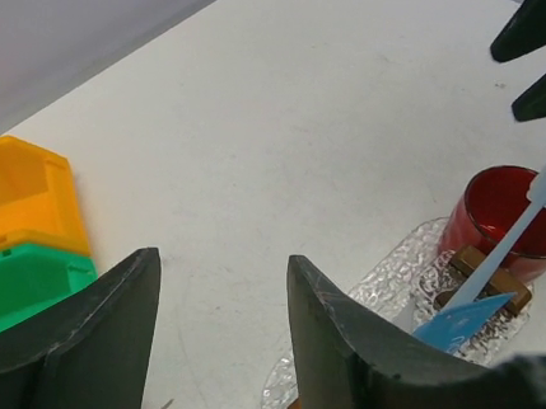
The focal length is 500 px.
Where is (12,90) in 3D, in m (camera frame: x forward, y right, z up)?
(0.572, -0.310, 0.135)

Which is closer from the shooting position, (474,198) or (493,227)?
(474,198)

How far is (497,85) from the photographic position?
0.624m

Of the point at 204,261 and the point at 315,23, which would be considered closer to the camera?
the point at 204,261

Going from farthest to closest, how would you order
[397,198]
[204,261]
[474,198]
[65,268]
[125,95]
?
[125,95] > [397,198] > [204,261] > [474,198] > [65,268]

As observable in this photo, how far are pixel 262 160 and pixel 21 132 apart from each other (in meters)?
0.276

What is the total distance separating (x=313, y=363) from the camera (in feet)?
0.316

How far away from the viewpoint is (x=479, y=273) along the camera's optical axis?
35.3 centimetres

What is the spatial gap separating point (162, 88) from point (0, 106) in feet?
0.630

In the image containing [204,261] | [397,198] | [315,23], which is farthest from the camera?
[315,23]

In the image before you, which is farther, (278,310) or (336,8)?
(336,8)

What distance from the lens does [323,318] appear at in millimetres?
94

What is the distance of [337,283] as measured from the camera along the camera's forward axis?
1.501ft

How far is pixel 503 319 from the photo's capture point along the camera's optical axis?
383 millimetres

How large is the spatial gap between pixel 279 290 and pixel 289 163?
0.150 m

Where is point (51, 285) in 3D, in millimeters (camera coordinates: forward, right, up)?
(413, -189, -69)

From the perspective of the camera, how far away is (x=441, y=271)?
413mm

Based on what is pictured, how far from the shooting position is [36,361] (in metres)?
0.067

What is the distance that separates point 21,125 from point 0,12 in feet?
0.400

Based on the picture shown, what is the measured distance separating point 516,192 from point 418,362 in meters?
0.414

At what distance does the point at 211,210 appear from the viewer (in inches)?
19.60

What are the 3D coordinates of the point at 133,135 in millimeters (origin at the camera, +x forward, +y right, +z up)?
(552, -157, 78)

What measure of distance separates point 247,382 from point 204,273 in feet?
0.348
